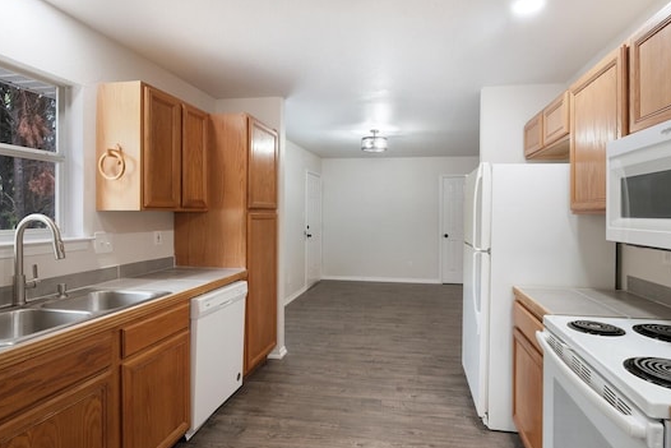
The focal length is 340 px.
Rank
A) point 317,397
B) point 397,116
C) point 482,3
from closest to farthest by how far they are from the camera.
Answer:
point 482,3 → point 317,397 → point 397,116

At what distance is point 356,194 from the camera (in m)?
6.82

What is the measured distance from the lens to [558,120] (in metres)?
2.10

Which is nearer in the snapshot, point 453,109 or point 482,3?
point 482,3

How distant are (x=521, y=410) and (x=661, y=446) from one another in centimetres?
125

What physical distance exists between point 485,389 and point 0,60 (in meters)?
3.18

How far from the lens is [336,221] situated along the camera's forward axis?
693 centimetres

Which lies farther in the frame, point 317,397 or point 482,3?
point 317,397

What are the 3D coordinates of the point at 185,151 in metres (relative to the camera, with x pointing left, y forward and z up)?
(1.04, 2.49, 0.51)

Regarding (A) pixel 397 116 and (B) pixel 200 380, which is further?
(A) pixel 397 116

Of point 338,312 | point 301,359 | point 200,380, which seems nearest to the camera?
point 200,380

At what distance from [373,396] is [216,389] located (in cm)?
110

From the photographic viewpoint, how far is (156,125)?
87.1 inches

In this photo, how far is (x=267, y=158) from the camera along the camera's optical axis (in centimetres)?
300

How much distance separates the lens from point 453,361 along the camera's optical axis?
309 cm

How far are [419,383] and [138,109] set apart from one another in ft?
8.98

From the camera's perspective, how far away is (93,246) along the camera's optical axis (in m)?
2.17

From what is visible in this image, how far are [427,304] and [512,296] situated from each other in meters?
3.12

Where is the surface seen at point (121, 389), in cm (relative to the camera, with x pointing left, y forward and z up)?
(95, 163, -74)

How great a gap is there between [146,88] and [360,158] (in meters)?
4.93

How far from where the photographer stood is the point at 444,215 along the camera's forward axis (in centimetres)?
642

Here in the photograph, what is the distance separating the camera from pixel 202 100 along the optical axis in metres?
3.19

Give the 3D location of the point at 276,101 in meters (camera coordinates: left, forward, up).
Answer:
(0.54, 3.24, 1.14)
